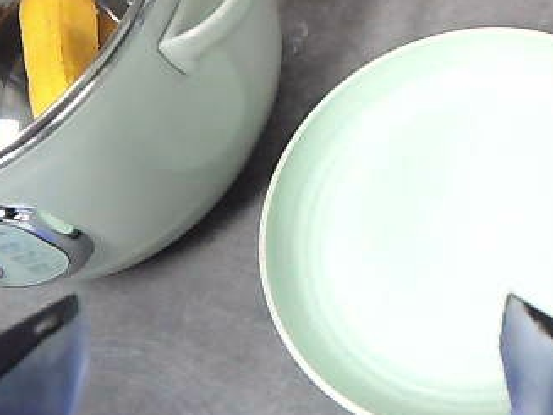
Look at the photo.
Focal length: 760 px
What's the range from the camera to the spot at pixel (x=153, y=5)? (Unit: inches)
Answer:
approx. 13.0 in
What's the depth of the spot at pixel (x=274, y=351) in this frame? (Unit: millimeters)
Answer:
approx. 391 mm
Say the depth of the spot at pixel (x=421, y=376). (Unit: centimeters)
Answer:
approx. 34.8 cm
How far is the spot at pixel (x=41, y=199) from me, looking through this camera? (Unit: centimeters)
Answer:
approx. 35.0 cm
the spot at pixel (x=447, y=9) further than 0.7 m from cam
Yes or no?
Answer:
no
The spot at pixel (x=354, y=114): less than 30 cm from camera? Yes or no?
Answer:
no
